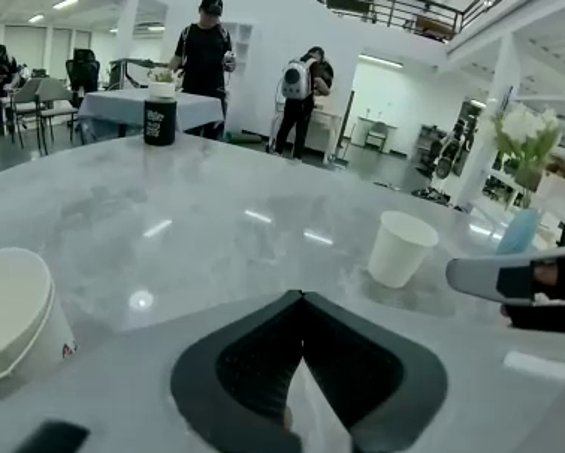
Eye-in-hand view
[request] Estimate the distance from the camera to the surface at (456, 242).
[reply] The surface at (456, 242) sits about 0.38 m away.
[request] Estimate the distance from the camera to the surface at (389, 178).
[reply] The surface at (389, 178) sits about 3.29 m away.
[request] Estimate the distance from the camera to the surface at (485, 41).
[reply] The surface at (485, 41) sits about 1.76 m away.
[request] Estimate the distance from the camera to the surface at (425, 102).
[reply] The surface at (425, 102) sits about 4.31 m away.
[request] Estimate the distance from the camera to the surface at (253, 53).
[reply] The surface at (253, 53) sits about 2.99 m away.
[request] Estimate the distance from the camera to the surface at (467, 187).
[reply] The surface at (467, 187) sits about 2.22 m away.
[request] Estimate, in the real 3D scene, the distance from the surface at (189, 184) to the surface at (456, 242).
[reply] My estimate is 0.52 m.
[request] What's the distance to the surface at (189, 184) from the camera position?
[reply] I'd estimate 0.39 m.
